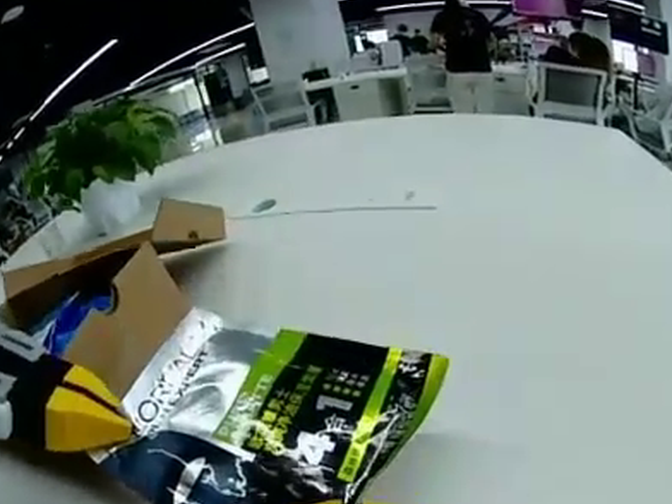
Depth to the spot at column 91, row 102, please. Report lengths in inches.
I'd estimate 187.0 inches.
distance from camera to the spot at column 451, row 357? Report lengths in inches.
Roughly 8.7 inches.
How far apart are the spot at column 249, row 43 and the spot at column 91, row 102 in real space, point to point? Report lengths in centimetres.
roughly 274.8 centimetres
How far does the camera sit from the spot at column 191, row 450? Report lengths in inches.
It's roughly 5.5 inches from the lens.
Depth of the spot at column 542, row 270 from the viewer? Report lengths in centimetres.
That's 28.1 centimetres.
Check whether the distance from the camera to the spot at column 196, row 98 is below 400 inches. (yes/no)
Yes.
